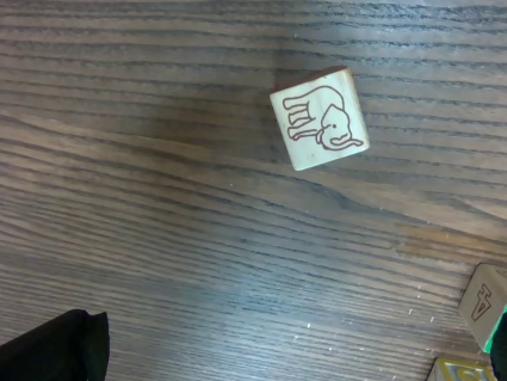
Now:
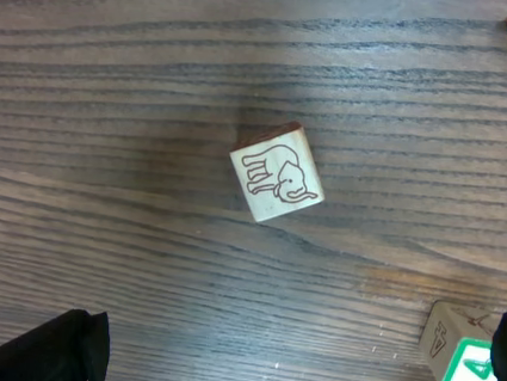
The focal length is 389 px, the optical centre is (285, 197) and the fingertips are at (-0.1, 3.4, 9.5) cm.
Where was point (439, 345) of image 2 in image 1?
[483, 308]
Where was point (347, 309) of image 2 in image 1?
[385, 270]
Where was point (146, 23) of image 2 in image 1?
out of view
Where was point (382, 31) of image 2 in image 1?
out of view
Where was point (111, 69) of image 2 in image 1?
[141, 8]
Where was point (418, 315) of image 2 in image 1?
[459, 278]
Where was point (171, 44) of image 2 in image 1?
out of view
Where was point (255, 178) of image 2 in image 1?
[297, 123]
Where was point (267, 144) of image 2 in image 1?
[311, 84]
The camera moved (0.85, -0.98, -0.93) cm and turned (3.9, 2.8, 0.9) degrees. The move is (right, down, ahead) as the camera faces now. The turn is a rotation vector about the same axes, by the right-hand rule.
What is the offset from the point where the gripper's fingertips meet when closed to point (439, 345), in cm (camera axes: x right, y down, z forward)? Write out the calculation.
Match in image 1: (483, 308)
Lens distortion: small
With the camera's turn undone = (483, 308) rotated by (-3.9, -2.8, -0.9) degrees = (465, 331)
Disparity in x = 465 − 439 = 26 px
Pixels from centre = 465 − 285 = 180 px
Depth = (focal length × move right − pixels from centre × move ahead) / disparity = (389 × 0.85 − 180 × (-0.93)) / 26 = (330.65 − (-167.4)) / 26 = 498.05 / 26 = 19.2 cm
Right of the camera = (x − centre x) × depth / focal length = (439 − 285) × 19.2 / 389 = 7.6 cm
Down from the camera = (y − centre y) × depth / focal length = (345 − 197) × 19.2 / 389 = 7.3 cm
From the fingertips = (right, down, depth) − fingertips = (7.6, 7.3, 19.2) − (-0.1, 3.4, 9.5) = (7.7, 3.9, 9.7) cm
Would the fingertips close on that exact spot? no
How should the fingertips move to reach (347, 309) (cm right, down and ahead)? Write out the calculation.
Match in image 1: (385, 270)
Lens distortion: small
With the camera's turn undone = (385, 270) rotated by (-3.9, -2.8, -0.9) degrees = (368, 295)
Disparity in x = 368 − 347 = 21 px
Pixels from centre = 368 − 285 = 83 px
Depth = (focal length × move right − pixels from centre × move ahead) / disparity = (389 × 0.85 − 83 × (-0.93)) / 21 = (330.65 − (-77.19)) / 21 = 407.84 / 21 = 19.4 cm
Right of the camera = (x − centre x) × depth / focal length = (347 − 285) × 19.4 / 389 = 3.1 cm
Down from the camera = (y − centre y) × depth / focal length = (309 − 197) × 19.4 / 389 = 5.6 cm
From the fingertips = (right, down, depth) − fingertips = (3.1, 5.6, 19.4) − (-0.1, 3.4, 9.5) = (3.2, 2.2, 9.9) cm
Would the fingertips close on that exact spot? no
